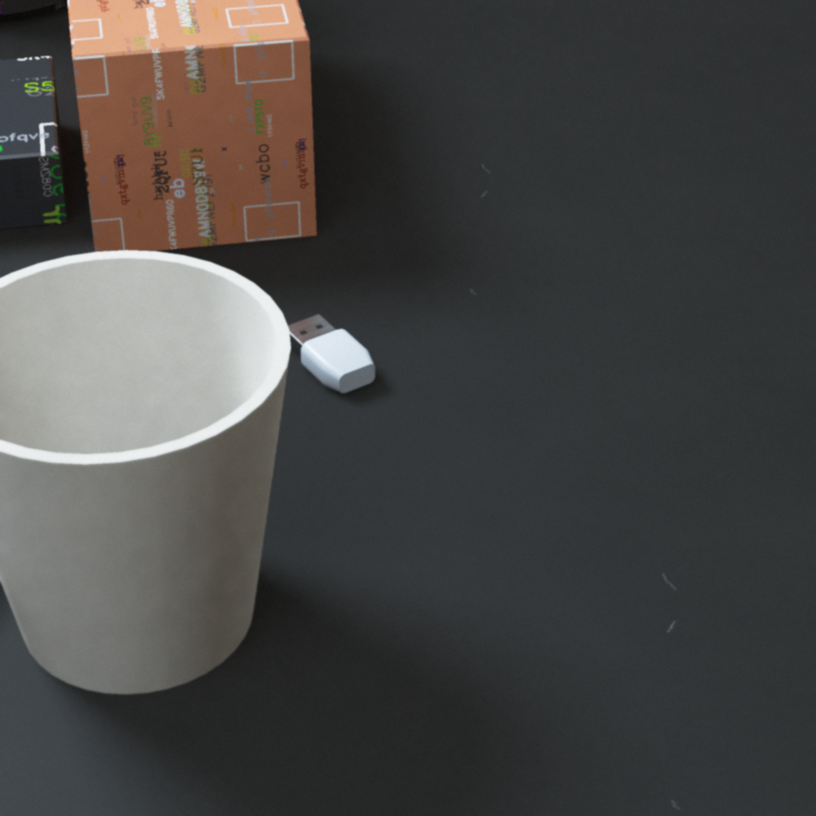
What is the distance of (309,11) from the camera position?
74.0cm

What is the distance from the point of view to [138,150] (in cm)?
58.6

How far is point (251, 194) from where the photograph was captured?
0.60m

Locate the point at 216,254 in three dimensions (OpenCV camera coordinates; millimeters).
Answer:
(-59, -47, 608)

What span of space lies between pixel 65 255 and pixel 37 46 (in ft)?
0.46

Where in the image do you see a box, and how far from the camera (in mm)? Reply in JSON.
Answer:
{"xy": [194, 121], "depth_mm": 584}

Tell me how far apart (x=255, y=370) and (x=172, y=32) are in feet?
0.53

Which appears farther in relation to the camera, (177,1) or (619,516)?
(177,1)

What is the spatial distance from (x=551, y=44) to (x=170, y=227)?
18.5cm

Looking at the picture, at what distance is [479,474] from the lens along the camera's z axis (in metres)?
0.52

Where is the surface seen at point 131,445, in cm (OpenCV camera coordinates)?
(-6.8, 0.9, 48.6)

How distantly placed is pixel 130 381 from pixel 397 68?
0.26m

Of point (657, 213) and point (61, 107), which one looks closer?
point (657, 213)

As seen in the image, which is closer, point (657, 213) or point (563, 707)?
point (563, 707)

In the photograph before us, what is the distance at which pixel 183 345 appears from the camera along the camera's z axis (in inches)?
18.55

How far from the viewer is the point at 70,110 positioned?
68.0 cm

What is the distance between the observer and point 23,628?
0.46 m

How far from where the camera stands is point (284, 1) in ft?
1.95
